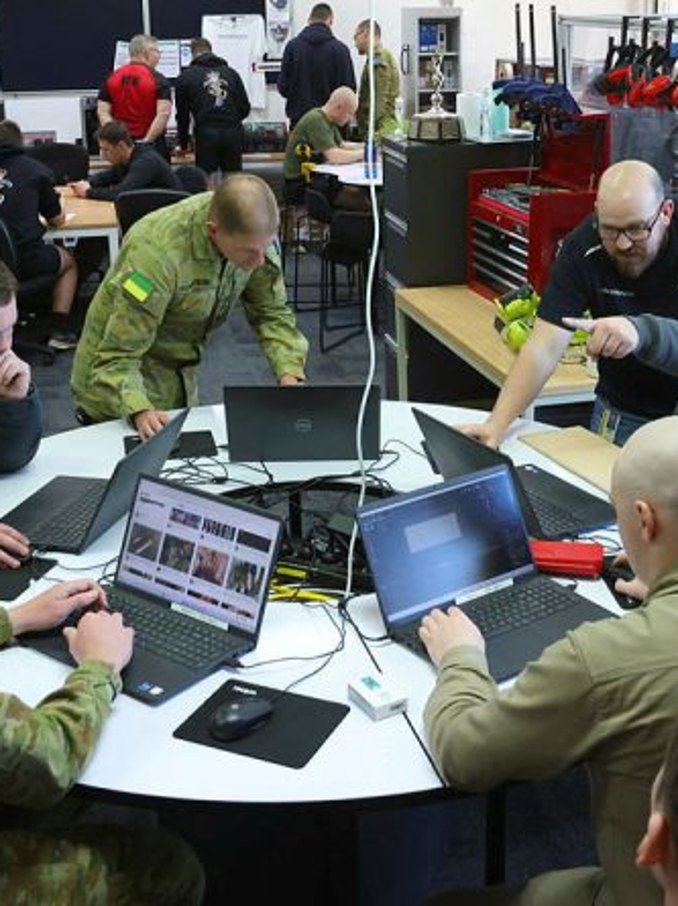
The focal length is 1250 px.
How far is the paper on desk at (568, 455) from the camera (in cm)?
307.6
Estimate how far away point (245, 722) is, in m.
1.907
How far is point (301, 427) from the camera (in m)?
2.912
